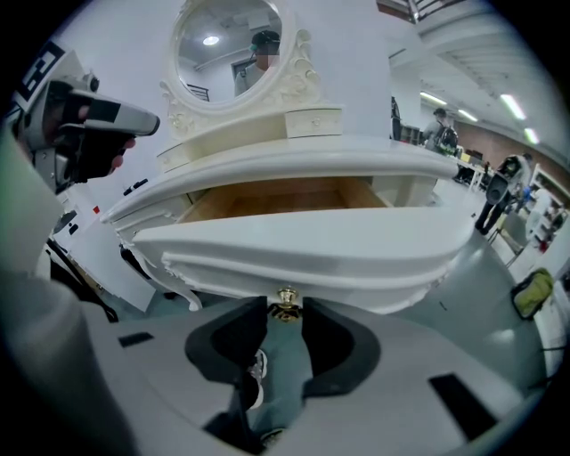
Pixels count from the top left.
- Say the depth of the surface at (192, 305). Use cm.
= 64.1
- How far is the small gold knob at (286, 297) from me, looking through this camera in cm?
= 10.1
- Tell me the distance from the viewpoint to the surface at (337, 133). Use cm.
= 34.4
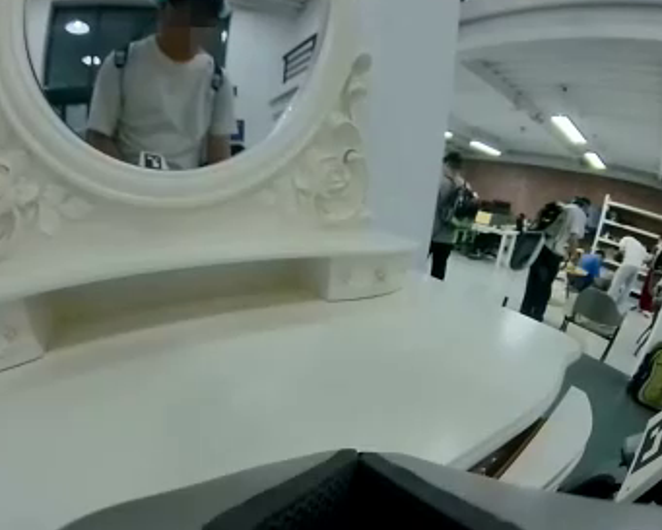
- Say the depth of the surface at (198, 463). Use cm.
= 16.8
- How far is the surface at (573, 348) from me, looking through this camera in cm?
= 35.2
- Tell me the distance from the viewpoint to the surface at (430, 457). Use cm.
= 18.0
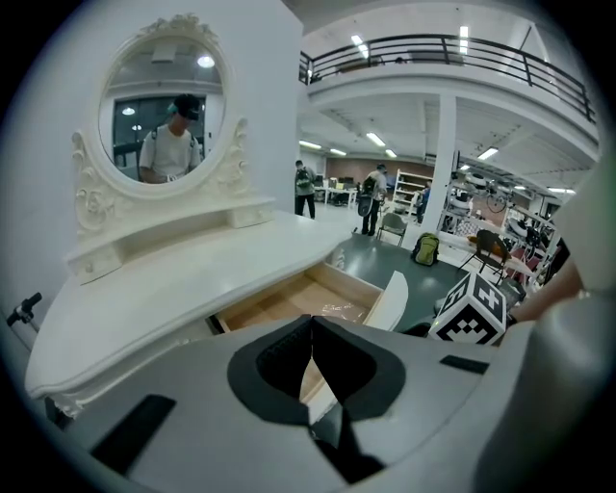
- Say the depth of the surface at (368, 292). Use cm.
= 36.2
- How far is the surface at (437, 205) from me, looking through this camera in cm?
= 159.4
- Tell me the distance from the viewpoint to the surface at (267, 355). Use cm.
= 5.7
